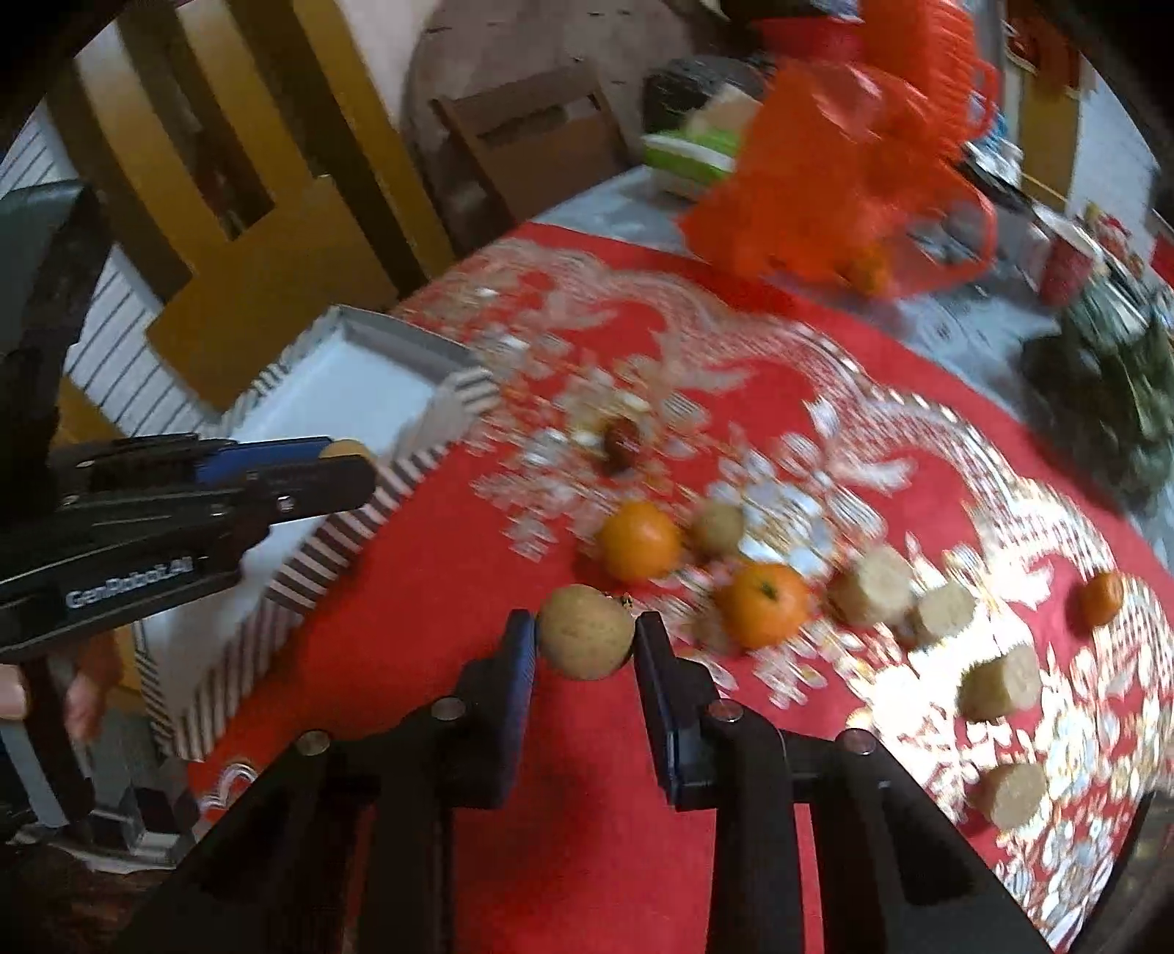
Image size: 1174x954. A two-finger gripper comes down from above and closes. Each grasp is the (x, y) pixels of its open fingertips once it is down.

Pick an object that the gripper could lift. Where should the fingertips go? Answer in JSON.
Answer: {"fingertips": [[582, 459], [663, 441]]}

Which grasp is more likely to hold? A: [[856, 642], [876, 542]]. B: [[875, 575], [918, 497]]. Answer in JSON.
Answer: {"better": "A", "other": "finger_hits_object"}

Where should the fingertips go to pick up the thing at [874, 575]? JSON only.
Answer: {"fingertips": [[853, 519], [884, 672]]}

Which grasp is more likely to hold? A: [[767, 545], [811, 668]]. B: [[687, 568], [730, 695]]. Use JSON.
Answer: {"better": "A", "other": "slips"}

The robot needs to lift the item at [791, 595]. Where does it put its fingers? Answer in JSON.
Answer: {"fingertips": [[701, 580], [820, 644]]}

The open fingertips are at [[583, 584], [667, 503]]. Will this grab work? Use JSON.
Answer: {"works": true}

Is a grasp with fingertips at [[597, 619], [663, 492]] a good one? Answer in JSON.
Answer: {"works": true}

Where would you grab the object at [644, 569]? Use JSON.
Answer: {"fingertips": [[609, 506], [685, 604]]}

